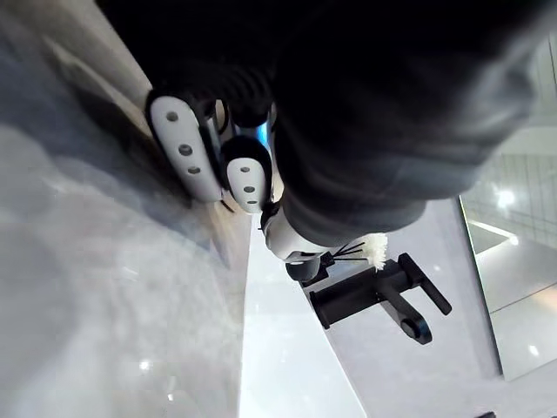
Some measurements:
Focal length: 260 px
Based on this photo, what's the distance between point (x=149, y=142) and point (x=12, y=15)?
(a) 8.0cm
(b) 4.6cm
b
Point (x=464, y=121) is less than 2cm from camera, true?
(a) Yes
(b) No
b
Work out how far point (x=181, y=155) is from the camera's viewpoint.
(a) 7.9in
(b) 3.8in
b
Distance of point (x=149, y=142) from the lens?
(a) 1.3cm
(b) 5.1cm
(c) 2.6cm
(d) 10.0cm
d
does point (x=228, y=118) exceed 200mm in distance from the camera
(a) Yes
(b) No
b
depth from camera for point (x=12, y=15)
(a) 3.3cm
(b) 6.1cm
b
